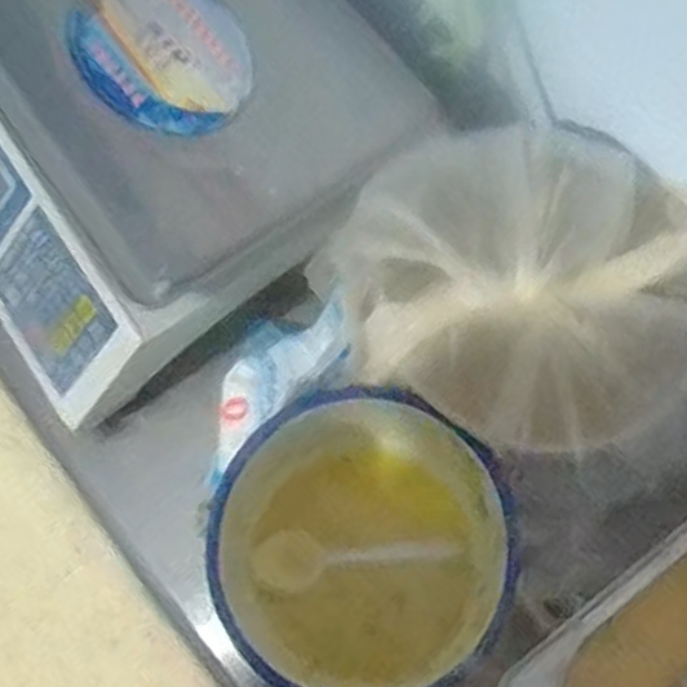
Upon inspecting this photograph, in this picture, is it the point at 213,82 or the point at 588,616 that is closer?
the point at 588,616

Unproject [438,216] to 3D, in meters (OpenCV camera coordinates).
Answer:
(0.054, -0.073, 0.509)

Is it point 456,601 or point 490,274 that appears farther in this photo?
point 456,601

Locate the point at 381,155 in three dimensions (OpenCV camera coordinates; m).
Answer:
(0.024, -0.119, 0.562)

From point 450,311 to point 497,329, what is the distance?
2.8cm

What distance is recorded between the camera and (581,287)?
0.492 metres

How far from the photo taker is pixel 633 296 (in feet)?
1.615

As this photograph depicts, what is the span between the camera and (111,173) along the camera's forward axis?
0.591 metres

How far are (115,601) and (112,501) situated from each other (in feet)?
0.206

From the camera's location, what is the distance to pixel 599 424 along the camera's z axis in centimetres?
49.8

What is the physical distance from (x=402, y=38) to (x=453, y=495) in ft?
1.044

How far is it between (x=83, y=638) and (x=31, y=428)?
144 mm

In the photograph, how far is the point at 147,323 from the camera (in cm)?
56.1

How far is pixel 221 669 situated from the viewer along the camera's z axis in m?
0.576

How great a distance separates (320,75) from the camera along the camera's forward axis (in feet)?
1.963

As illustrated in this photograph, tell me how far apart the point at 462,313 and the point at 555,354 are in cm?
5.5

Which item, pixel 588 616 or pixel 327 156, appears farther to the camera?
pixel 327 156

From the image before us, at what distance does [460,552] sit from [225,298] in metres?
0.226

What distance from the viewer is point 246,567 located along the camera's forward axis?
0.594 meters

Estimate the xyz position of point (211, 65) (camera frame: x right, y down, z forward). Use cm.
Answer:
(-9.1, -19.2, 60.7)

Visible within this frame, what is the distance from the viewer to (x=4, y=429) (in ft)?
2.050
